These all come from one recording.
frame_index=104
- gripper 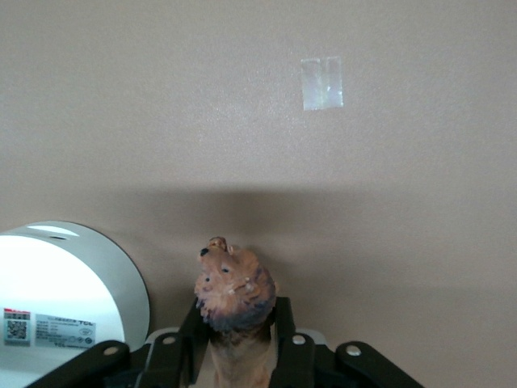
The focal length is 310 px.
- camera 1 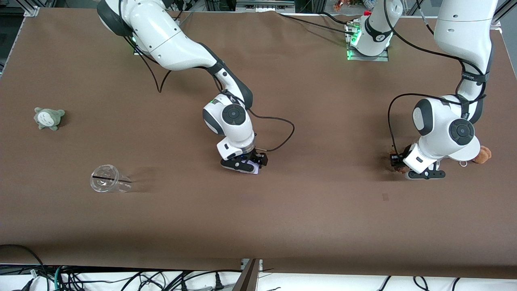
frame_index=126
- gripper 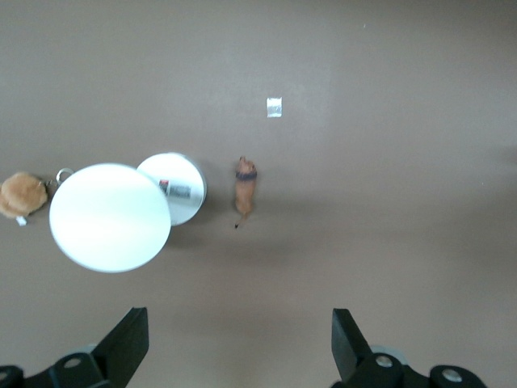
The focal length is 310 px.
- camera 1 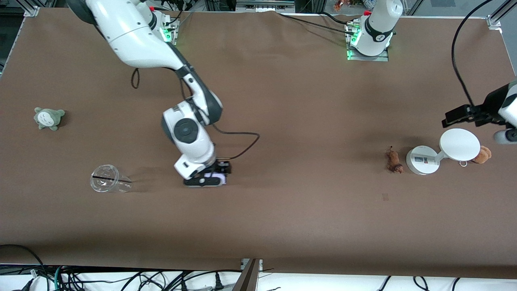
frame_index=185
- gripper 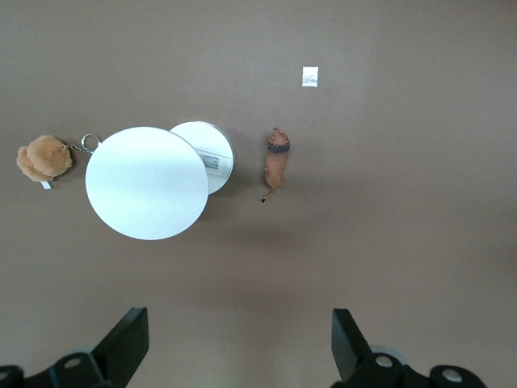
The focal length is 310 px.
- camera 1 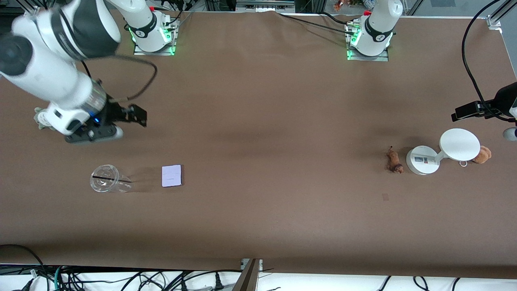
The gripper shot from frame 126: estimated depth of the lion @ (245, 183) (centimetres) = 47.9
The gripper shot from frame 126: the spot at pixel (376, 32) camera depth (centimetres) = 50.6
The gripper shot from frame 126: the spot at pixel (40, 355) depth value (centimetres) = 58.6
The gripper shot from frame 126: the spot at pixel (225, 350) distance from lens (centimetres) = 60.1
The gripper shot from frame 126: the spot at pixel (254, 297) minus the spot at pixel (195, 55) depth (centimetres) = 8.3
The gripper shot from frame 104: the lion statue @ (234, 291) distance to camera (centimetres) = 13.1
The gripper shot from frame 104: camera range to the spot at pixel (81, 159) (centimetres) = 19.2
